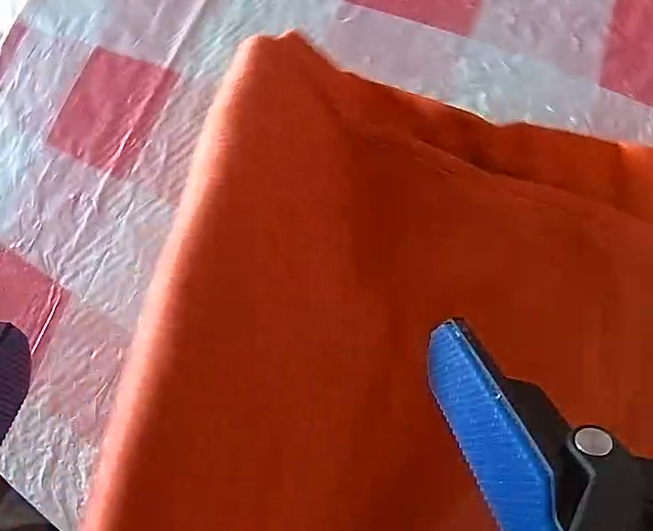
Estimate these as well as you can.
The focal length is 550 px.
1. Does the camera see point (407, 4) from a shorter distance than point (467, 379)?
nope
2. Give me the depth of point (332, 58). Give it in cm.
21.8 centimetres
3. From this vantage point, how far off is the pants at (406, 261)? Give it in cm.
19.0 centimetres
4. What's the camera depth reading for point (333, 136)? Give it in cm.
17.7 centimetres
